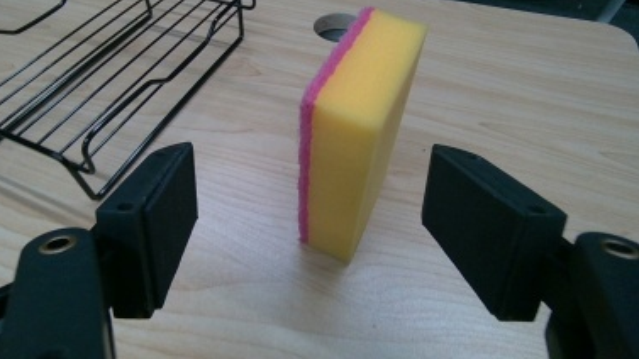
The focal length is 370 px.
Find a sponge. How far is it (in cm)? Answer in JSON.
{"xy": [356, 131], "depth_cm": 12.3}
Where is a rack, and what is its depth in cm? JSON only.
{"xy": [82, 80], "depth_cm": 31.0}
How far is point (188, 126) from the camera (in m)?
0.273
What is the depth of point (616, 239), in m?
0.065
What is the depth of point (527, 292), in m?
0.073
